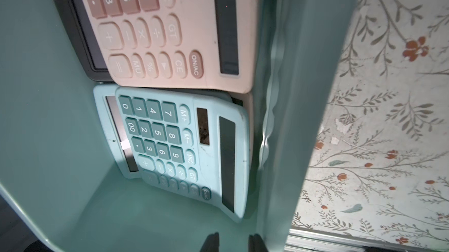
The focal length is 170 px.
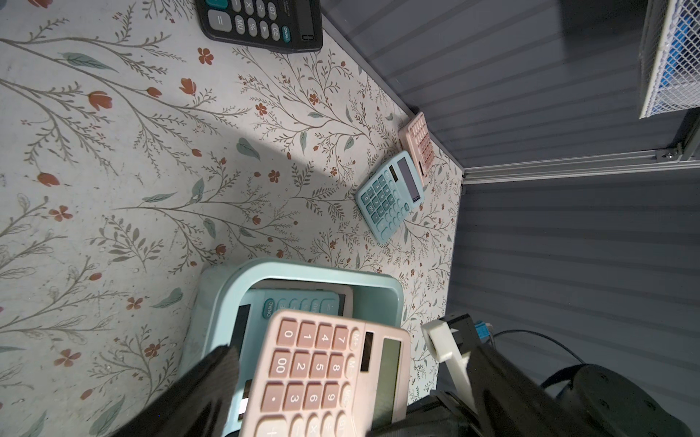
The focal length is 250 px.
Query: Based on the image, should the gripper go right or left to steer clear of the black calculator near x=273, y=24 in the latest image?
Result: right
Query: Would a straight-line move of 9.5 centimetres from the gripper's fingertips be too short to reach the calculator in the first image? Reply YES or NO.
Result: YES
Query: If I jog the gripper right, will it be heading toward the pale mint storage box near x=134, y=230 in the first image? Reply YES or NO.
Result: NO
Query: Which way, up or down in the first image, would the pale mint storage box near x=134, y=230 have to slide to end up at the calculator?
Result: up
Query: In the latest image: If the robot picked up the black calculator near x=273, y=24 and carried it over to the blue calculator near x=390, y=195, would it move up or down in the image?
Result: down
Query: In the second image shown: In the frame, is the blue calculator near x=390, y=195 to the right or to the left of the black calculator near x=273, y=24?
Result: right
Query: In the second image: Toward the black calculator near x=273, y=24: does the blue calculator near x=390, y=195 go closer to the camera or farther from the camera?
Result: closer
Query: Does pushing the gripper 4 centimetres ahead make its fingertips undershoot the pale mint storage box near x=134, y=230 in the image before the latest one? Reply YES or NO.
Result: YES
